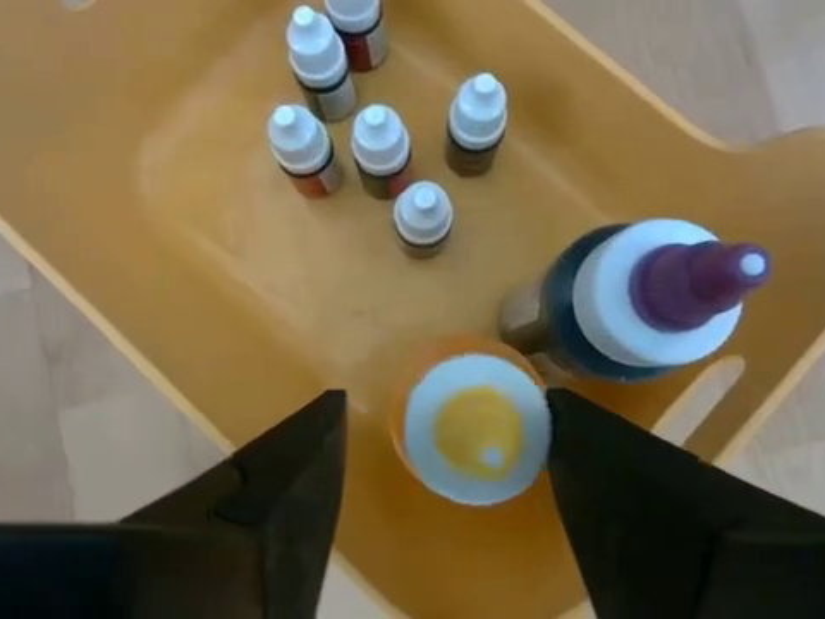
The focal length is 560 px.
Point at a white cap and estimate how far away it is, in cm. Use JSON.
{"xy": [476, 112], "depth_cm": 16.4}
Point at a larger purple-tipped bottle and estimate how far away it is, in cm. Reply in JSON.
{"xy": [629, 310], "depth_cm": 10.1}
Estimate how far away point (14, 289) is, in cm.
20.6
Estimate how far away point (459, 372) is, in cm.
10.1
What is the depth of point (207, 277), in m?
0.195
